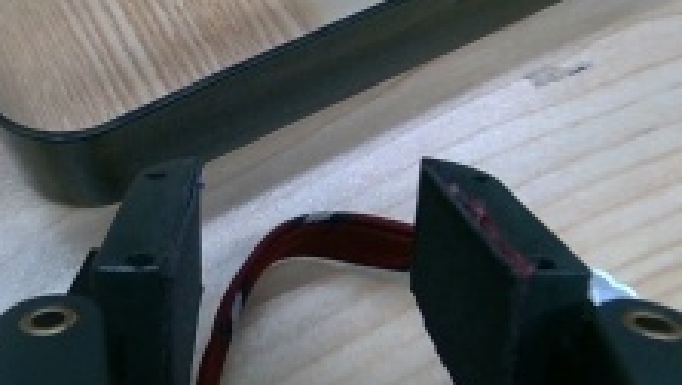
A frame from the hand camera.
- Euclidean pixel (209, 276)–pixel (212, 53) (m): 0.052
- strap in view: Yes
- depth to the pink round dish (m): Not in the image
